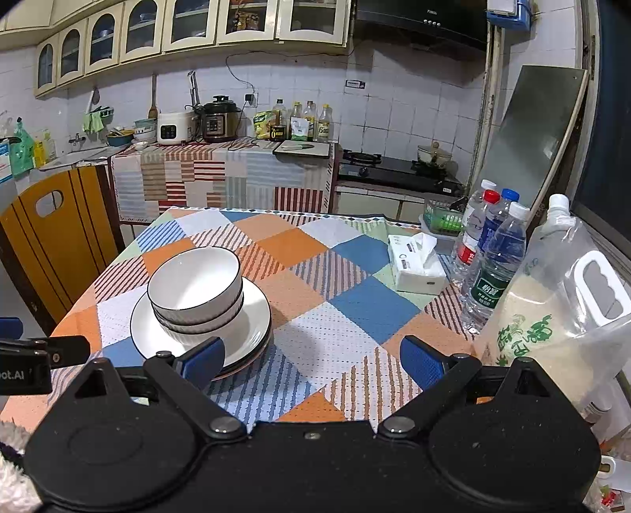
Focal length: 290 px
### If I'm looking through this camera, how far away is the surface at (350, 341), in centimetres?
42.3 centimetres

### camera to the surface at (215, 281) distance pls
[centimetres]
35.1 centimetres

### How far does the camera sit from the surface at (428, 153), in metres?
1.437 metres

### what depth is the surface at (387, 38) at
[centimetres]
127.0 centimetres

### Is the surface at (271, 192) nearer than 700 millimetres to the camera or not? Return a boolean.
false

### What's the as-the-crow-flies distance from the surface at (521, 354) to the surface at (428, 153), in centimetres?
146.7 centimetres

